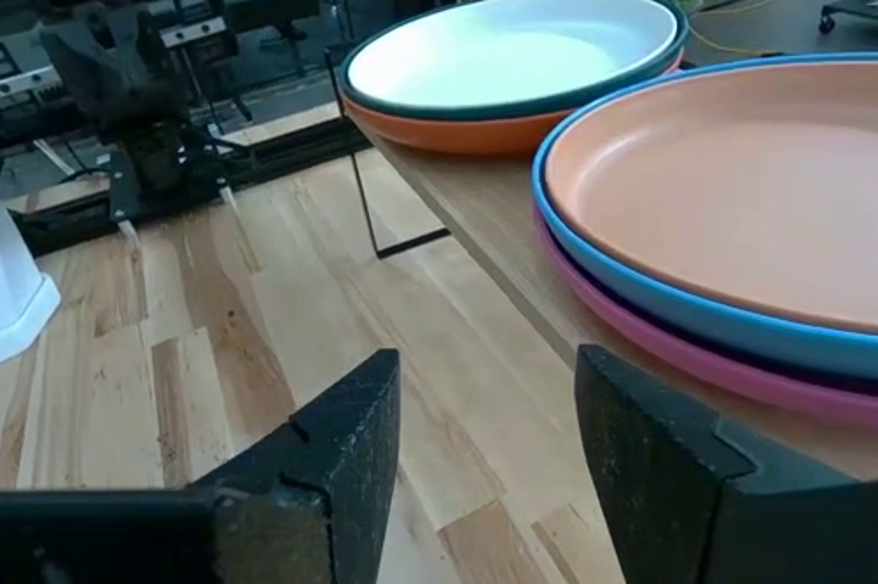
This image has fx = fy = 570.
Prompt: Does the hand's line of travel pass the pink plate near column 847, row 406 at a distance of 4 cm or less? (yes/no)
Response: no

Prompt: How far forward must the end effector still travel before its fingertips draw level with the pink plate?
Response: 1.2 cm

